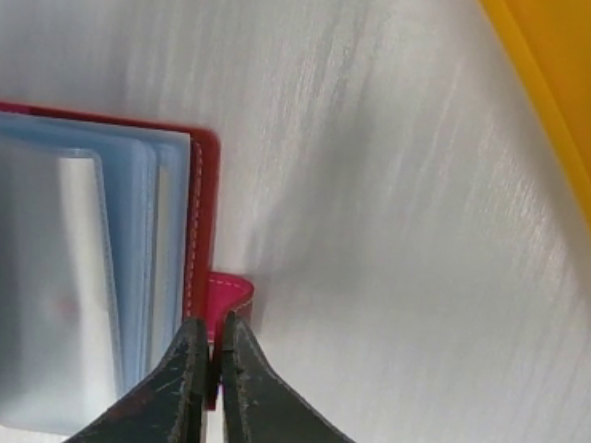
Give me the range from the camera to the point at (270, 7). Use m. The depth is 0.16 m.
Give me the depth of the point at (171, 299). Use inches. 7 in or so.
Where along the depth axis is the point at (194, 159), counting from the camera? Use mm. About 169 mm from the camera.
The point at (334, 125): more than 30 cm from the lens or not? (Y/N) N
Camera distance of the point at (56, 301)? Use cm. Approximately 18 cm.
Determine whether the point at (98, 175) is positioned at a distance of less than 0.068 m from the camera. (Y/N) N
